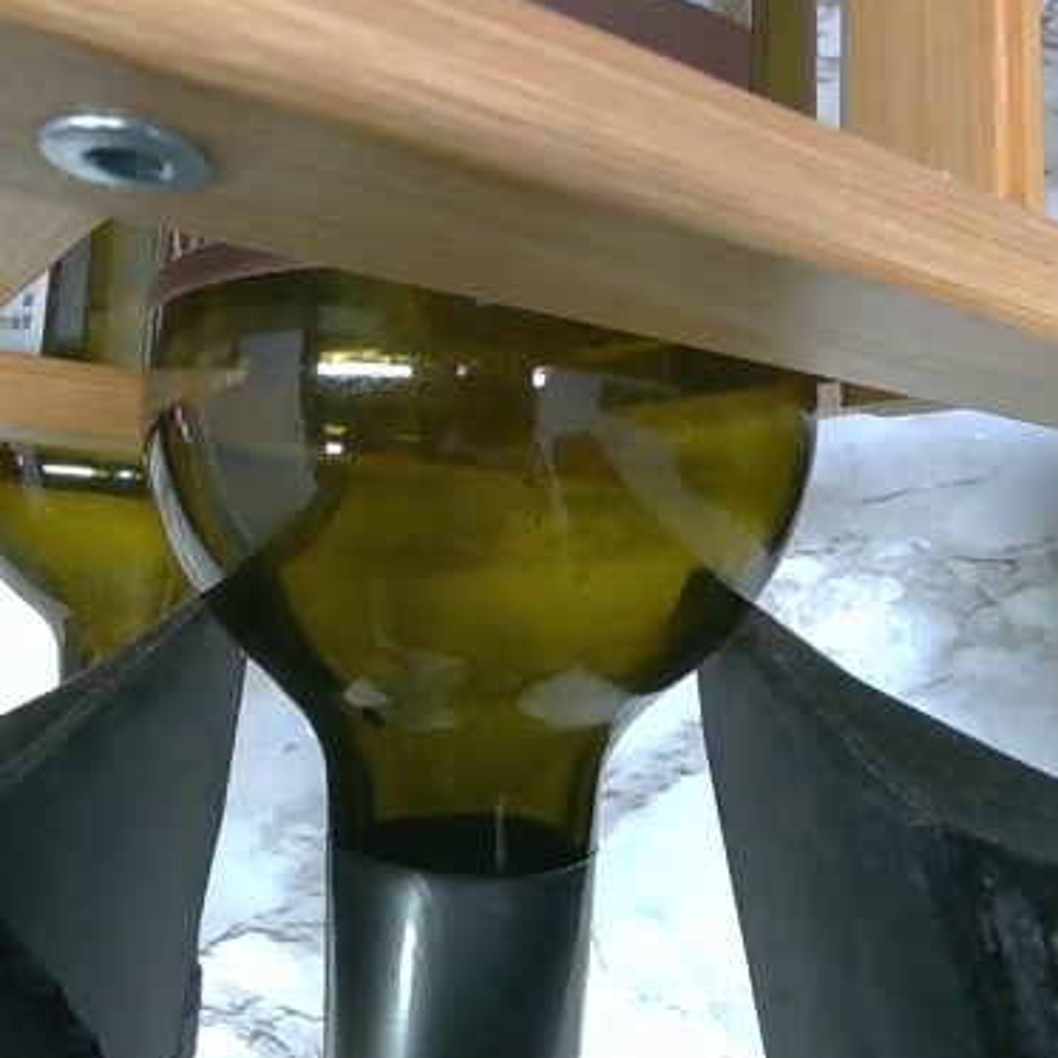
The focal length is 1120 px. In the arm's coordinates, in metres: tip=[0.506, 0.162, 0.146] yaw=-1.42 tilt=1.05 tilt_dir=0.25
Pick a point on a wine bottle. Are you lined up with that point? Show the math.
Wine bottle: at (486, 523)
Going straight down, the gripper lands at: (464, 618)
Gap right in the picture: about 0.013 m
Gap up in the picture: about 0.005 m
Picture right, in the arm's axes = (cos(yaw), sin(yaw)) = (cos(-1.42), sin(-1.42)) = (0.150, -0.989)
Picture up, in the arm's axes = (-sin(yaw), cos(yaw)) = (0.989, 0.150)
Move = gap right * picture right + gap up * picture up = 0.013 * (0.150, -0.989) + 0.005 * (0.989, 0.150) = (0.007, -0.012) m
New position = tip + move = (0.506, 0.162) + (0.007, -0.012) = (0.513, 0.150) m
Length of the move = sqrt(0.007^2 + (-0.012)^2) = 0.014 m
Lined up (within 0.02 m)? 0.014 < 0.02, so yes
